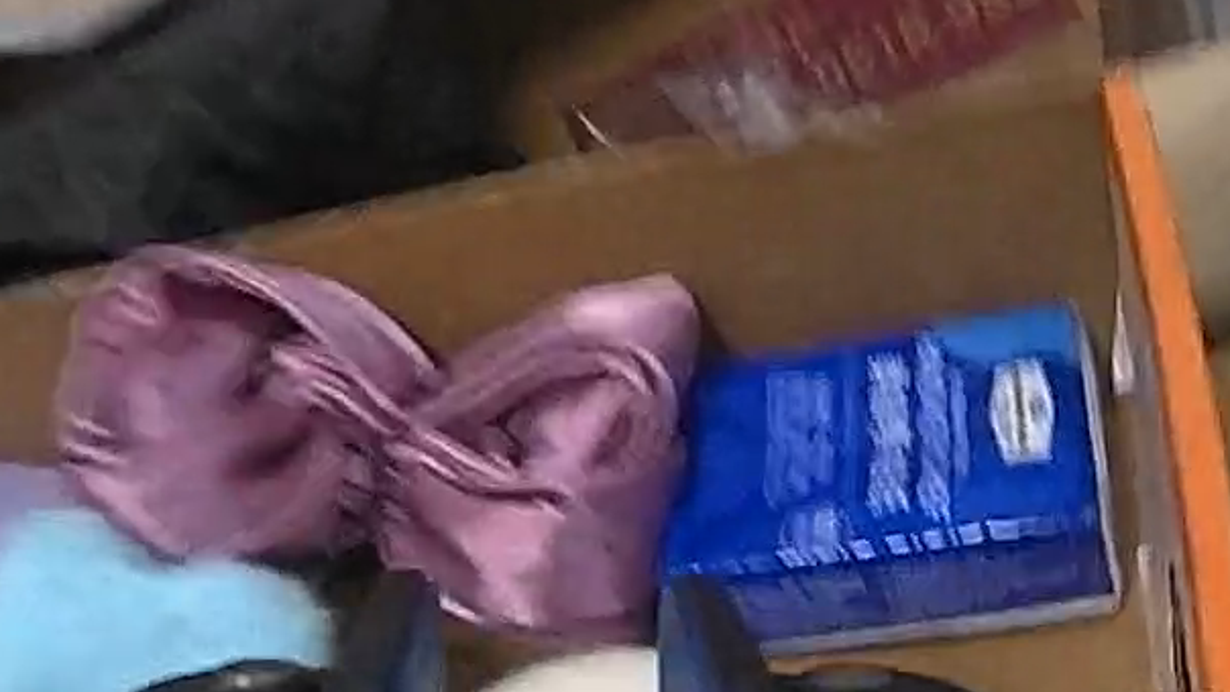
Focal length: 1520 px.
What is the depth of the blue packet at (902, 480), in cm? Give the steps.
Actual size ~ 7.2 cm
Edge pixels: (675, 508), (1104, 457)
Apparent size = sqrt((1104 - 675)**2 + (508 - 457)**2) = 432 px
Depth = focal length * actual size / apparent size = 1520 * 7.2 / 432 = 25.3 cm
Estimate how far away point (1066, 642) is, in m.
0.230
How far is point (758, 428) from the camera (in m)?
0.261
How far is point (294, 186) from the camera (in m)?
0.340
